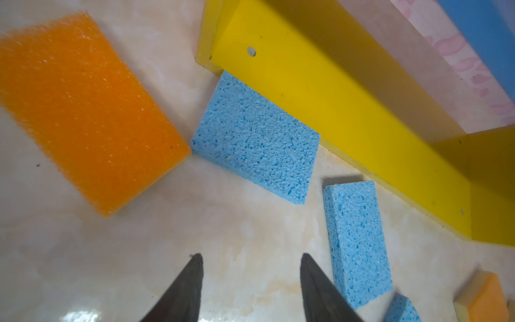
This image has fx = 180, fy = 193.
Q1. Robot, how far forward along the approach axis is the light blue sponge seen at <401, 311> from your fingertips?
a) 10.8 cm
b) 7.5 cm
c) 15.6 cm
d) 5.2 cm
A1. d) 5.2 cm

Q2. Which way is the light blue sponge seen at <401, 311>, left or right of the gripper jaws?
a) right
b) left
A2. a) right

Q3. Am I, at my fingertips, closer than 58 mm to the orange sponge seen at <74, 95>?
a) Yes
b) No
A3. b) No

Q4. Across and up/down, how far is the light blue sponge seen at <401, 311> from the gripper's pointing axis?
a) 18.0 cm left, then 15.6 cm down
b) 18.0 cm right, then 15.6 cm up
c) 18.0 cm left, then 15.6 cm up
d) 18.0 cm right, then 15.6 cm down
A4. d) 18.0 cm right, then 15.6 cm down

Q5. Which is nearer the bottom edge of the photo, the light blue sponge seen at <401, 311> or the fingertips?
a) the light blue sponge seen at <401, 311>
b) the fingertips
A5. a) the light blue sponge seen at <401, 311>

